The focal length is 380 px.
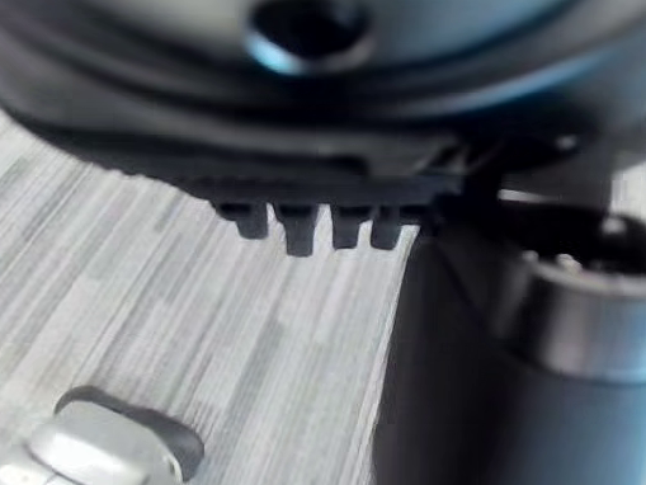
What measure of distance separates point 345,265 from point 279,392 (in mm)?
215

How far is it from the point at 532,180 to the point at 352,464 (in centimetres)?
55.4

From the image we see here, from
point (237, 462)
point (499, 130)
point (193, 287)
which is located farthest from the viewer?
point (193, 287)

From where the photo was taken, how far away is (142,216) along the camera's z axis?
580 mm

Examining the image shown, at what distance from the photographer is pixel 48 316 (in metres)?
0.505

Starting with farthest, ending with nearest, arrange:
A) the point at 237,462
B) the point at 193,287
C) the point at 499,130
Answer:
the point at 193,287
the point at 237,462
the point at 499,130

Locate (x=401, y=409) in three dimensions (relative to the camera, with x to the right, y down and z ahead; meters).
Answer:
(0.013, 0.028, 0.060)

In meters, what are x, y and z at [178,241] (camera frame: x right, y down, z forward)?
(-0.214, 0.002, 0.569)

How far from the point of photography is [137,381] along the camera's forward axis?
490 mm

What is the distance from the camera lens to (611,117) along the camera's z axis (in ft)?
0.212

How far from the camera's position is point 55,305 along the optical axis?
512 mm

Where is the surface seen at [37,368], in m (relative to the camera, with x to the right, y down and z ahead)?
(-0.362, 0.161, 0.481)

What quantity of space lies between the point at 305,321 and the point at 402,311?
0.509 meters

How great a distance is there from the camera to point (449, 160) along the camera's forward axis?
5.0 centimetres

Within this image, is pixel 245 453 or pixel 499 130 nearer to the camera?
pixel 499 130

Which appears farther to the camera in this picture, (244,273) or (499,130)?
(244,273)

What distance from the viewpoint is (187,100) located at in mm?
45

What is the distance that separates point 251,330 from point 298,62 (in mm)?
527

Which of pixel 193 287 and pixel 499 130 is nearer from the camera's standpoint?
pixel 499 130

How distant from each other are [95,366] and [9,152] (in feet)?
1.180

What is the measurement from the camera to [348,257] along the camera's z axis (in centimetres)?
61.0

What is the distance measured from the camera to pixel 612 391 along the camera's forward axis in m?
0.045
